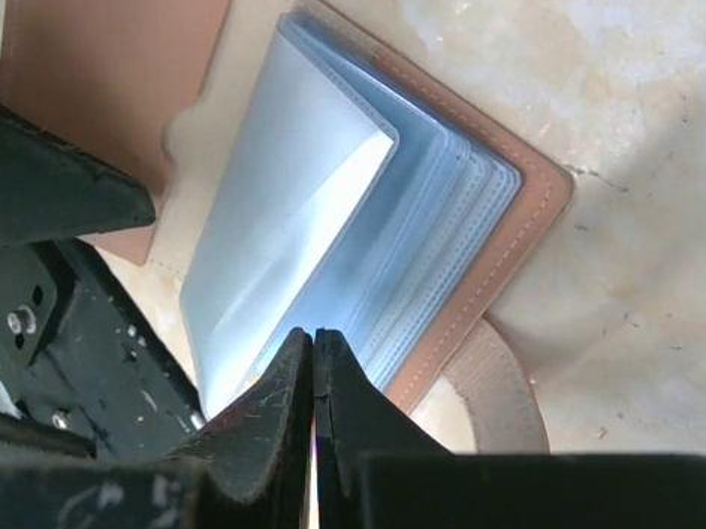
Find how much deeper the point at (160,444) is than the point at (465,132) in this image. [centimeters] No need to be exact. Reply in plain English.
By about 11 cm.

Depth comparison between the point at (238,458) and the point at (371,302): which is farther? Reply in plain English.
The point at (371,302) is the farther one.

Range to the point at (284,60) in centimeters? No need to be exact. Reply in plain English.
Somewhere near 16 cm.

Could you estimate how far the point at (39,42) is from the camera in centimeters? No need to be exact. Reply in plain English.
The camera is 17 cm from the point at (39,42).

